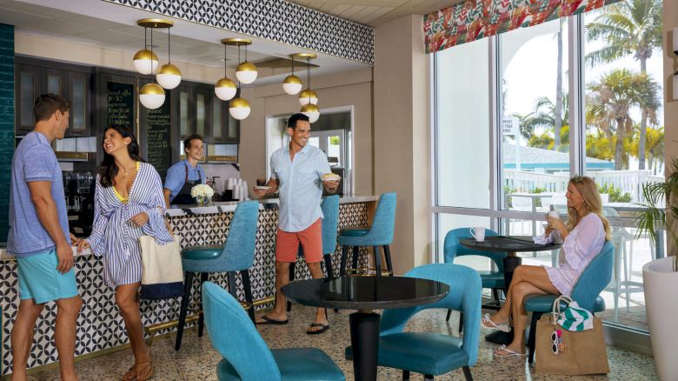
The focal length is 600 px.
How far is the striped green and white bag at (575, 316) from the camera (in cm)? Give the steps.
Edge pixels: (554, 301), (593, 328)
Real size ≈ 29.1 cm
Size in the image = √((593 − 554)² + (328 − 301)²) = 47 px
Depth = focal length × real size ÷ size in the image = 600 × 29.1 ÷ 47 = 371.5 cm
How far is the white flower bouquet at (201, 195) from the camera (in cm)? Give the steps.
Edge pixels: (190, 193), (213, 193)
Real size ≈ 19.3 cm
Size in the image = 213 − 190 = 23 px
Depth = focal length × real size ÷ size in the image = 600 × 19.3 ÷ 23 = 503.5 cm
